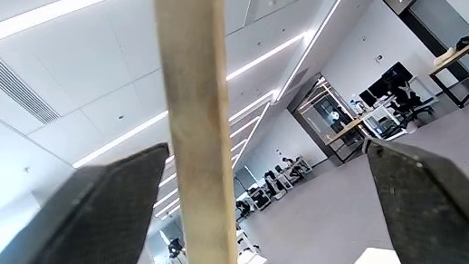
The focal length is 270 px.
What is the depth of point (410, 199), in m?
0.071
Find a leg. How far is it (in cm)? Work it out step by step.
Pixel: (198, 113)
Edge pixels: (169, 120), (227, 115)
Size in pixels = √((227 - 169)² + (120 - 115)²) = 58 px
Physical size ≈ 1.9 cm
Distance from the camera = focal length × physical size / size in pixels = 270 × 1.9 / 58 = 8.8 cm
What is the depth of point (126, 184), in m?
0.071
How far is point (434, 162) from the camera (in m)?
0.068
